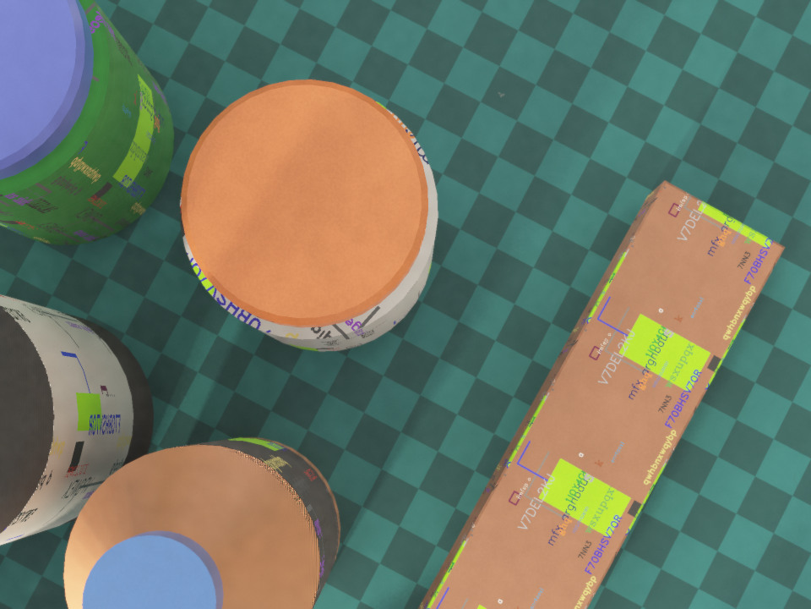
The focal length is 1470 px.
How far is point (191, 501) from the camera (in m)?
0.367
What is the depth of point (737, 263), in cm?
49.8
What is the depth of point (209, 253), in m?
0.421
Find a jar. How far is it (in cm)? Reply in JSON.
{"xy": [310, 214], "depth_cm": 42.2}
